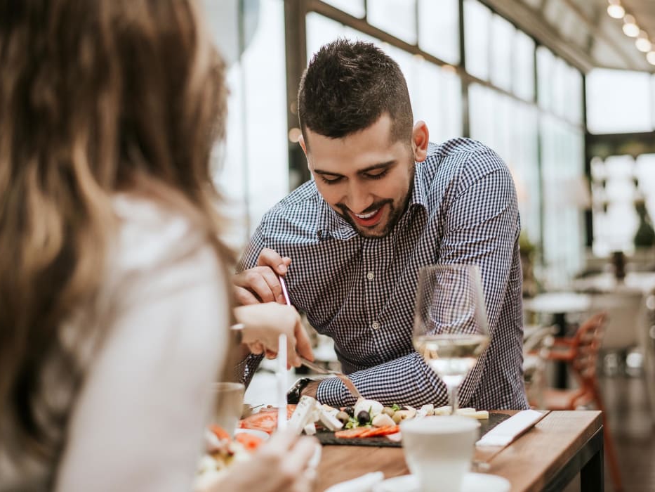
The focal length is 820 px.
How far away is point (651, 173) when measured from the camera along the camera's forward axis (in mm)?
14372

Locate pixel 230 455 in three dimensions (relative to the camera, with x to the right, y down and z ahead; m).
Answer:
(-0.12, 0.26, 1.00)

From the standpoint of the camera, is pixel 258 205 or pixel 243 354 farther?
pixel 258 205

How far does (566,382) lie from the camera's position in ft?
22.3

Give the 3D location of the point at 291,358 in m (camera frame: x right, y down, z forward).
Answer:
(-0.05, 0.17, 1.20)

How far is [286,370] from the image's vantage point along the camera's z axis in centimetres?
119

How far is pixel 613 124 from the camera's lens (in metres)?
15.3

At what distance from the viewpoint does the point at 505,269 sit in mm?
1748

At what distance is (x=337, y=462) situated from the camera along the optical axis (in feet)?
3.80

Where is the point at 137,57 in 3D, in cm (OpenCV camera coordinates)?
(-16, -16, 70)

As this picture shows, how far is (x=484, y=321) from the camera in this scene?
1123 millimetres

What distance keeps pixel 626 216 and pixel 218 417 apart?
14.5 meters

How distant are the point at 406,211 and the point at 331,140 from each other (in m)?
0.28

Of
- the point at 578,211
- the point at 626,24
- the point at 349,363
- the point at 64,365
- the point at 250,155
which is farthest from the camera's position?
the point at 578,211

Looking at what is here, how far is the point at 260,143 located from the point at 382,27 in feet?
7.23

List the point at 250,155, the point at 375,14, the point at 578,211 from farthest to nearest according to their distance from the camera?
the point at 578,211 > the point at 375,14 > the point at 250,155

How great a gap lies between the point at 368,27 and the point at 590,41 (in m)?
7.74

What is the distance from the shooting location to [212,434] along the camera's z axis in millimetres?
1047

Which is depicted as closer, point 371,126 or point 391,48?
point 371,126

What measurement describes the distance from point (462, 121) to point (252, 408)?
7.45m

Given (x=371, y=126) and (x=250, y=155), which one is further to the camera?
(x=250, y=155)

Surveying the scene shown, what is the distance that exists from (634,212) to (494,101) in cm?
560

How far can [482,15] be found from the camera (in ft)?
31.7
